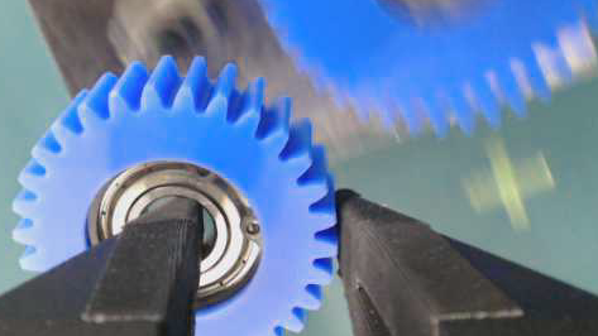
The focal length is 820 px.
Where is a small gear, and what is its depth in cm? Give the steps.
Position in the image: (142, 139)
Edge pixels: (54, 122), (327, 282)
Size in pixels = sqrt((327 - 54)^2 + (282 - 122)^2) = 316 px
Real size ≈ 6.2 cm
Depth = focal length * real size / size in pixels = 820 * 6.2 / 316 = 16.1 cm
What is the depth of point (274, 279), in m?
0.17
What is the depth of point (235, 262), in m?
0.17
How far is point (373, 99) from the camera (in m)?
0.20
